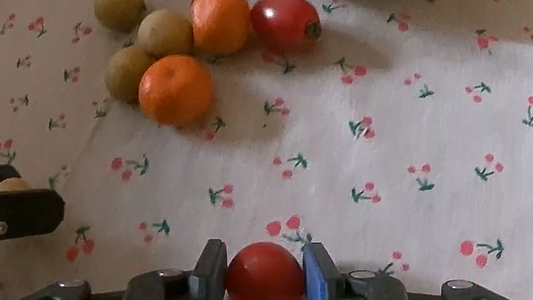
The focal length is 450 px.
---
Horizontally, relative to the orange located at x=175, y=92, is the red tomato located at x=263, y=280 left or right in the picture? right
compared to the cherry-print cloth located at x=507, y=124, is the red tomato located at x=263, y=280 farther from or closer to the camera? closer
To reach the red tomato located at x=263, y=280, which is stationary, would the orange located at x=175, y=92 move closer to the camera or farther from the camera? closer
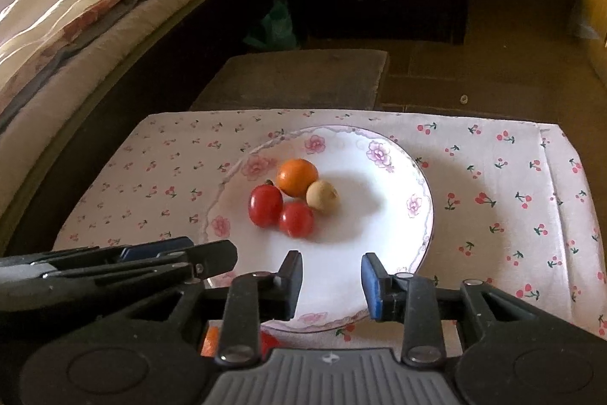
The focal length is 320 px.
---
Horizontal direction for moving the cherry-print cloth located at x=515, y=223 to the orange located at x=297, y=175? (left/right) left
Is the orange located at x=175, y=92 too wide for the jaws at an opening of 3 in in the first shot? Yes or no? no
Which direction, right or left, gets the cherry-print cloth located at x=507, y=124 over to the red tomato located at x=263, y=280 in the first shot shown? left
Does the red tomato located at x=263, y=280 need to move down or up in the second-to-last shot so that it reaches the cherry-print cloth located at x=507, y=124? up
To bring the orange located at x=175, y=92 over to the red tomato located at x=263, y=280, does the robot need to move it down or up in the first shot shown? down
